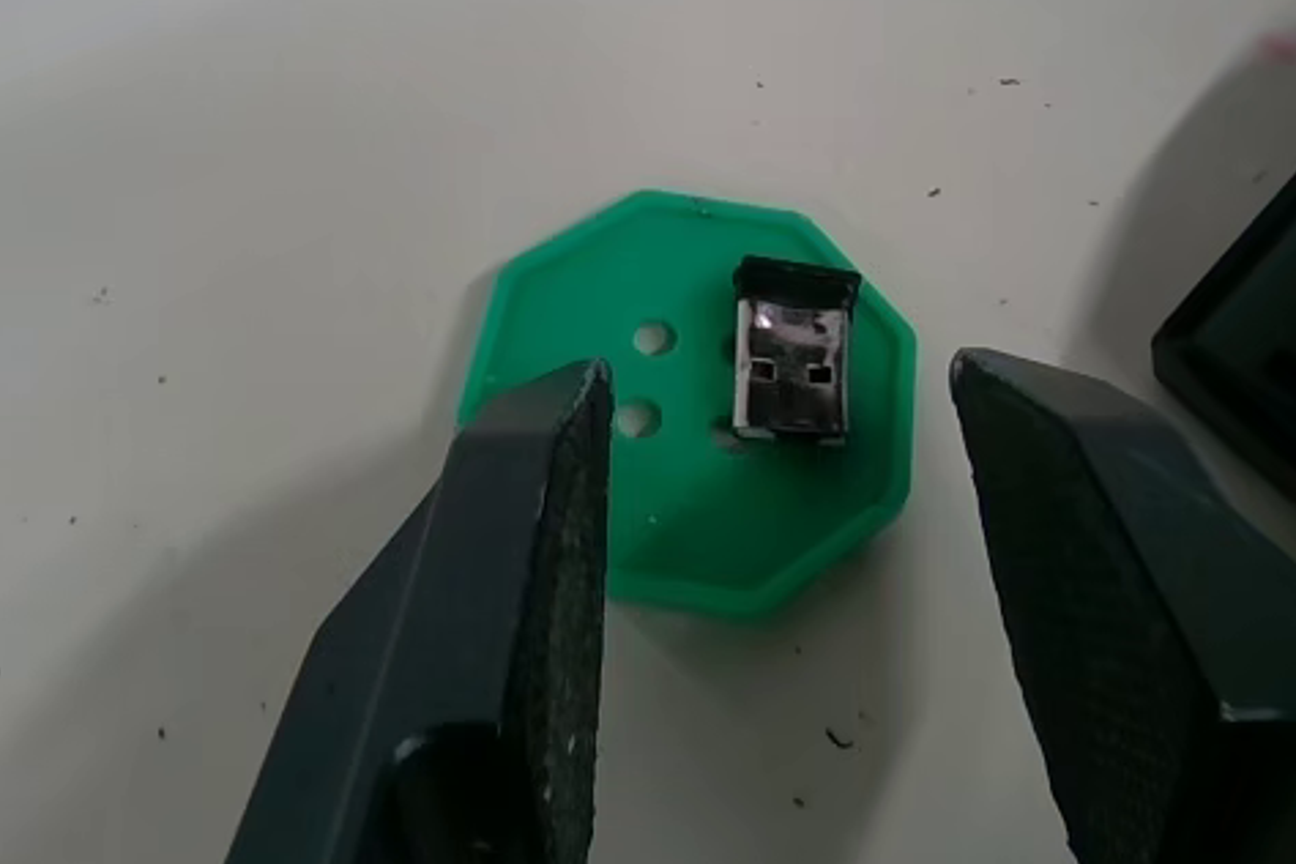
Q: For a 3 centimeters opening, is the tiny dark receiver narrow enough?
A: Yes
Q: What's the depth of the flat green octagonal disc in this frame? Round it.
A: 11 centimeters
